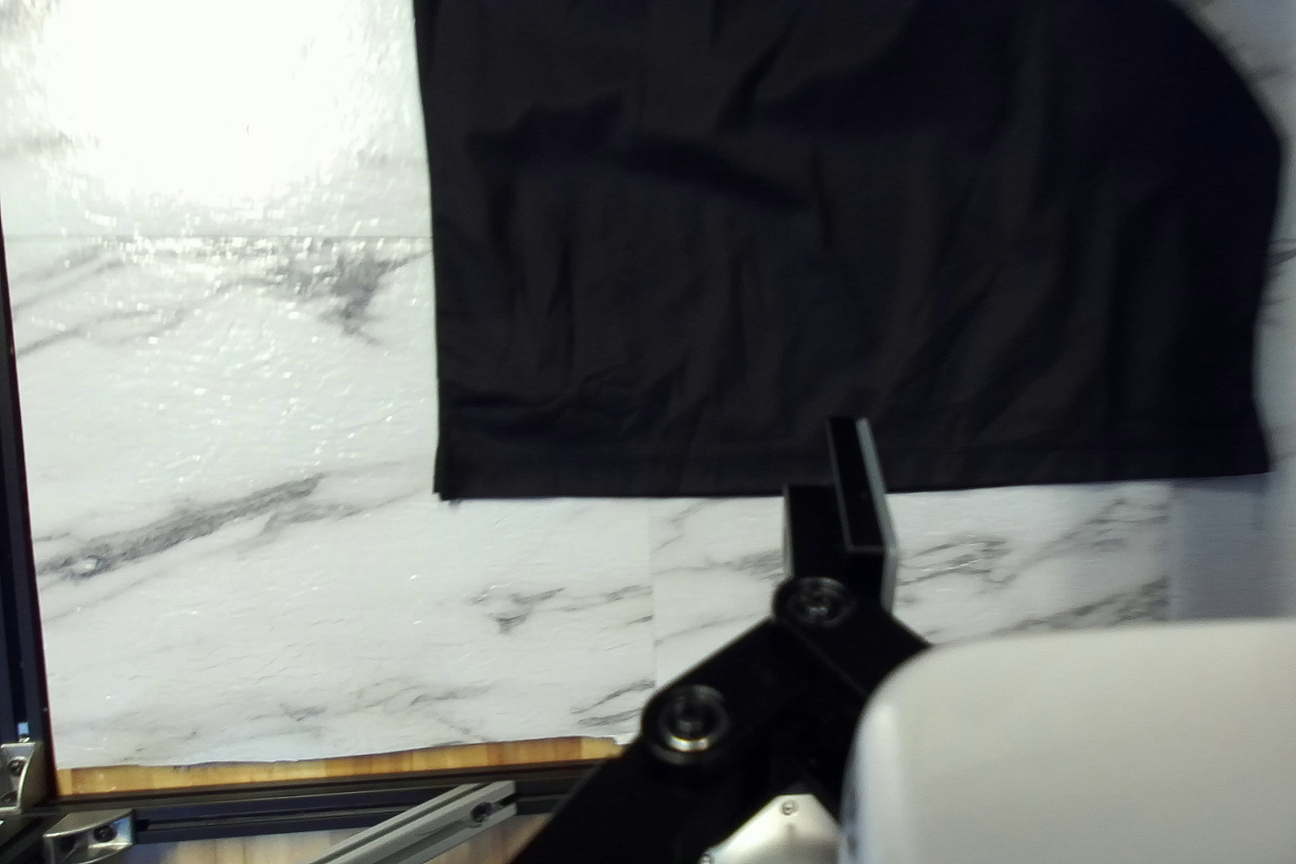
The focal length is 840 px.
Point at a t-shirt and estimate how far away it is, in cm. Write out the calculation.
Location: (893, 211)
Endpoints: (434, 249), (1267, 239)
Apparent size = √((1267 - 434)² + (249 - 239)²) = 833 px
Physical size ≈ 46.8 cm
Depth = focal length × physical size / apparent size = 840 × 46.8 / 833 = 47.2 cm
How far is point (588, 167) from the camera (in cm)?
43.9
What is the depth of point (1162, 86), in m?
0.476
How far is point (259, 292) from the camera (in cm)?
42.5
